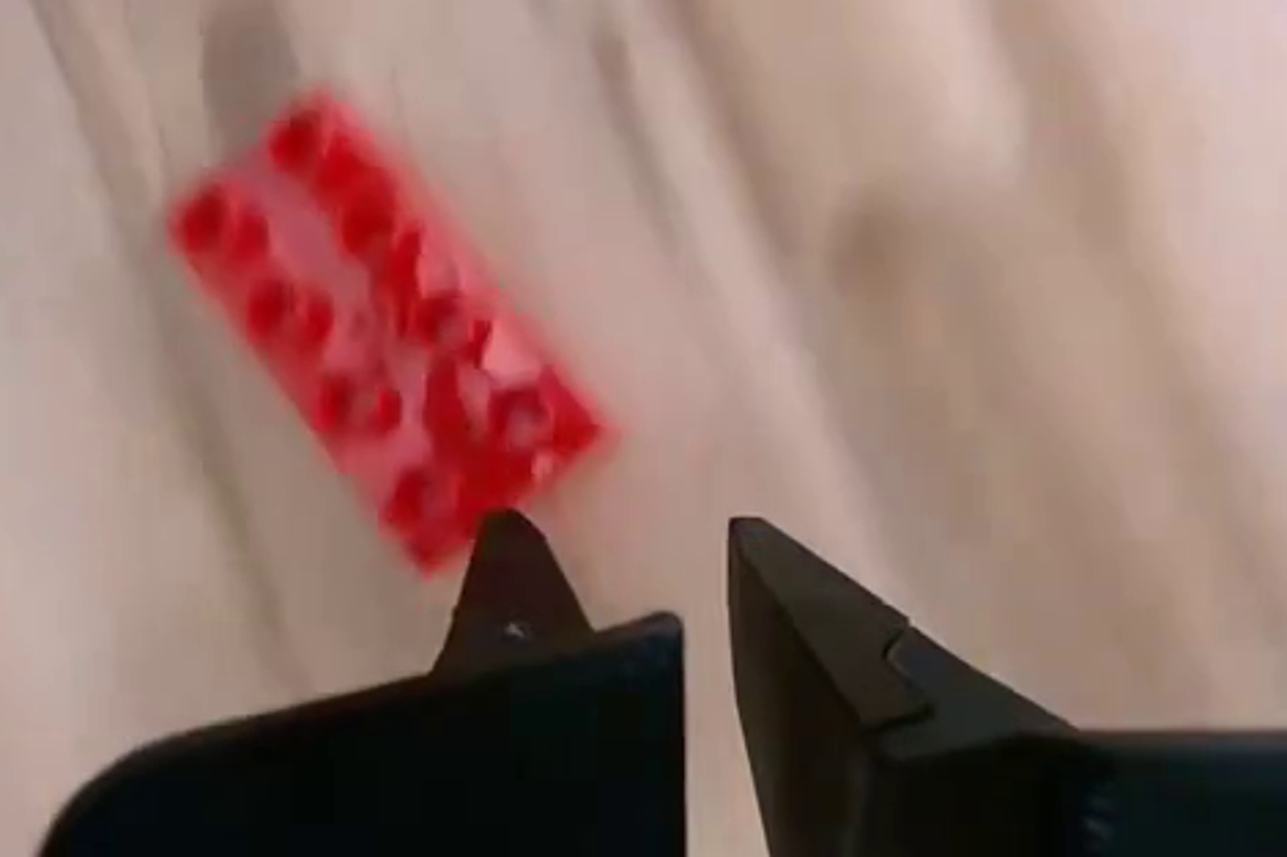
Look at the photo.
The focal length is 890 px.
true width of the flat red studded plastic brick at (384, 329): 0.03 meters
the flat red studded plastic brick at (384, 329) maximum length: 0.07 meters
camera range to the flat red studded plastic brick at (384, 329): 0.14 meters
